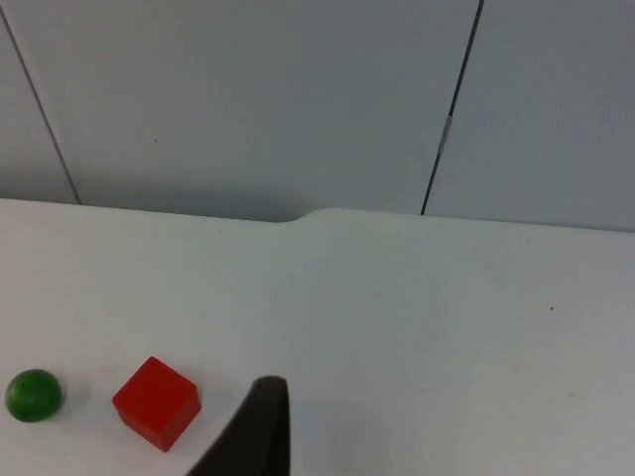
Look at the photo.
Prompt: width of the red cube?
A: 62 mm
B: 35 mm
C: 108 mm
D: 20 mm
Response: A

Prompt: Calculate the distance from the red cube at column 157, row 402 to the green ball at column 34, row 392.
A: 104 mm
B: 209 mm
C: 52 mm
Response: A

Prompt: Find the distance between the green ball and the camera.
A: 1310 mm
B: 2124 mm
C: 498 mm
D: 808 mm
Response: C

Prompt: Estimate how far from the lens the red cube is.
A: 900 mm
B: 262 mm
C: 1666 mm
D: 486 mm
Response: D

